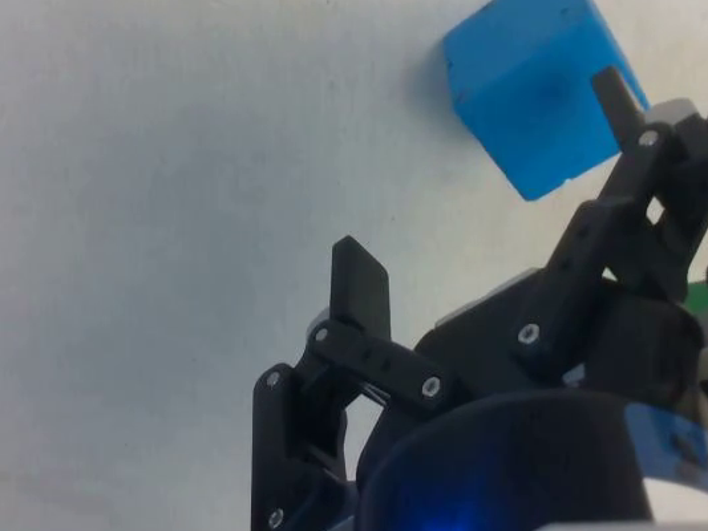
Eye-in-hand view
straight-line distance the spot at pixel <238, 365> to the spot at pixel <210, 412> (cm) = 4.2
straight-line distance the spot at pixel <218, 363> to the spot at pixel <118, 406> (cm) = 6.6
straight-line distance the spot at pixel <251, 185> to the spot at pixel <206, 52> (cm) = 5.9
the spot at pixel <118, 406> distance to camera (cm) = 43.4
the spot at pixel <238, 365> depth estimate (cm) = 41.1
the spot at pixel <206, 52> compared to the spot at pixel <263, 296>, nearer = spot at pixel <206, 52>
